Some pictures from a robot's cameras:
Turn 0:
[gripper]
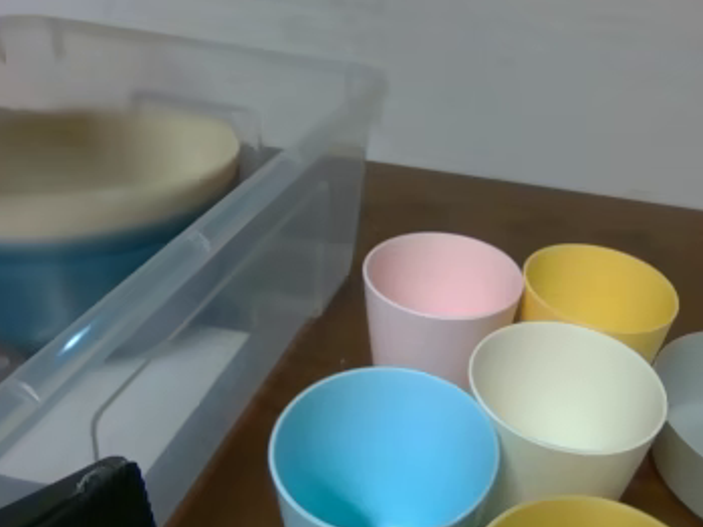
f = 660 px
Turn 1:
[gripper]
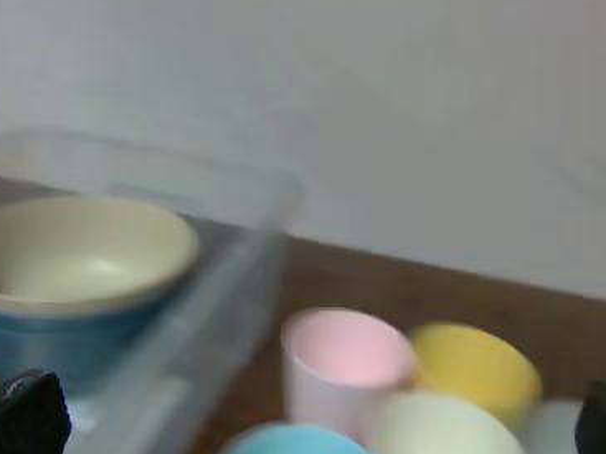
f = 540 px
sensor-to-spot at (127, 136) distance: 0.659 m.
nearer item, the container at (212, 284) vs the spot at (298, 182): The container at (212, 284).
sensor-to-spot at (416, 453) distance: 0.306 m.
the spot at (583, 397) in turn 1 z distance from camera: 0.439 m.
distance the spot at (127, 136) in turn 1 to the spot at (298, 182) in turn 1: 0.308 m.
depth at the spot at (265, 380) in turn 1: 0.420 m.
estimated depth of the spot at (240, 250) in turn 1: 0.322 m.
